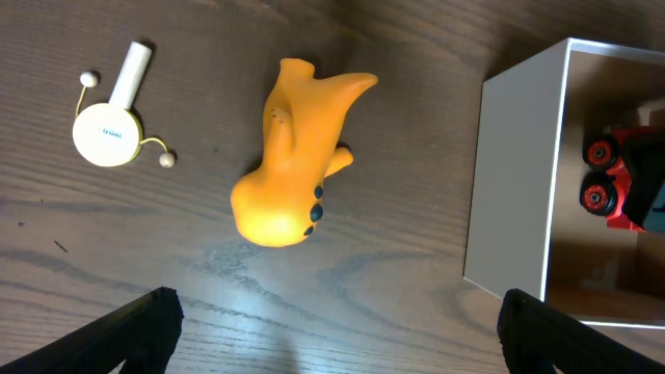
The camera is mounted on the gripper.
Relative to the end effector, the orange animal toy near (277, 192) falls on the left.
The left-right offset of the handle with respect to the end effector is 16.1 centimetres left.
To be level with the orange animal toy, the gripper must still advance 13.7 centimetres.
The Euclidean distance from the gripper fingertips to the eye near (317, 209) is 14.9 centimetres.
Projected onto the approach axis, the distance from the fingertips to the handle comes to 20.8 centimetres.
